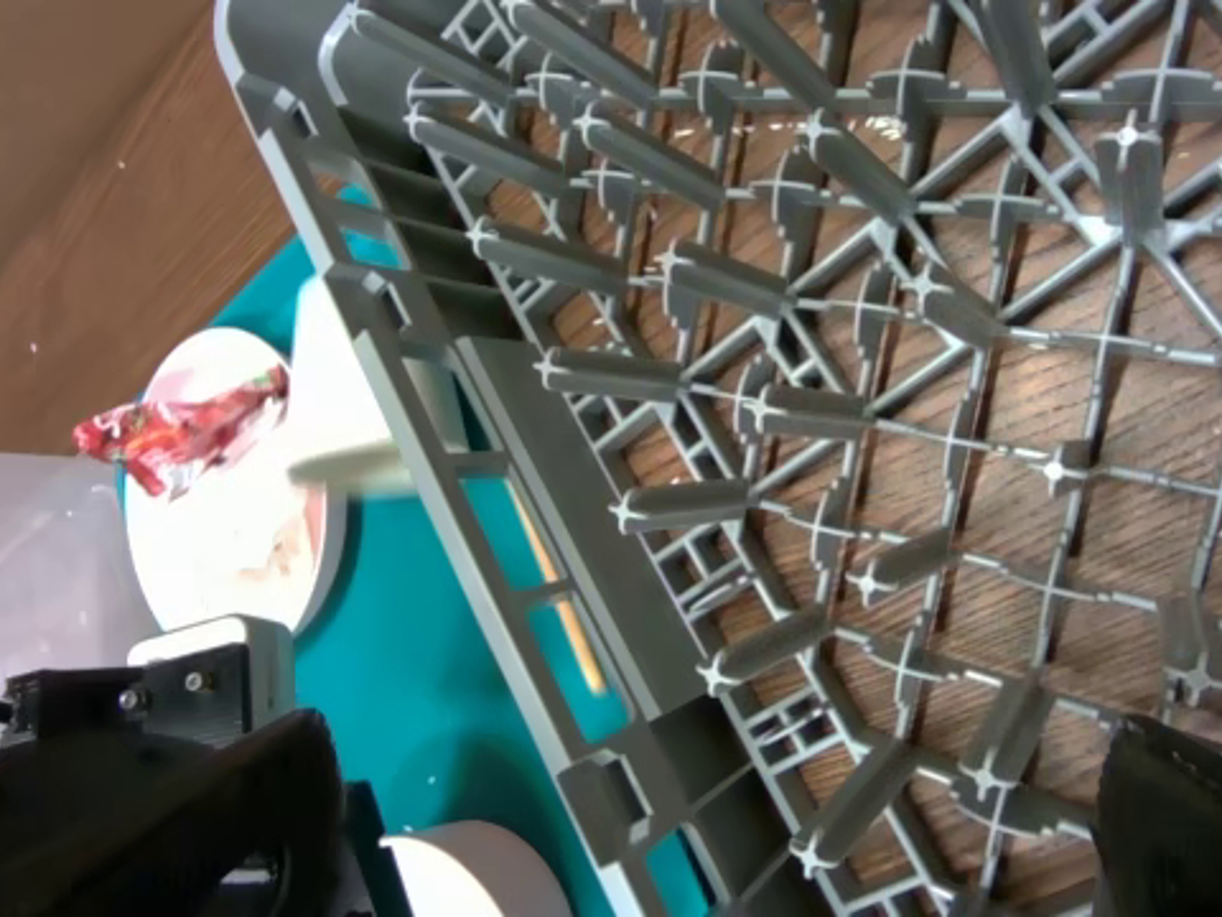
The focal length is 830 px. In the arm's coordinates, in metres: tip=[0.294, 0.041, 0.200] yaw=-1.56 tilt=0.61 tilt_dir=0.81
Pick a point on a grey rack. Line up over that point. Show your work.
Grey rack: at (749, 332)
Spot straight below the gripper: (987, 558)
Gap right in the picture ≈ -0.087 m
Gap up in the picture ≈ 0.078 m
Picture right, in the arm's axes = (cos(yaw), sin(yaw)) = (cos(-1.56), sin(-1.56)) = (0.011, -1.000)
Picture up, in the arm's axes = (-sin(yaw), cos(yaw)) = (1.000, 0.011)
Move = gap right × picture right + gap up × picture up = -0.087 × (0.011, -1.000) + 0.078 × (1.000, 0.011) = (0.077, 0.088) m
New position = tip + move = (0.294, 0.041) + (0.077, 0.088) = (0.371, 0.129) m
Length of the move = √(0.077² + 0.088²) = 0.117 m
Lined up to begin with (within 0.02 m)? 0.117 ≥ 0.02, so no
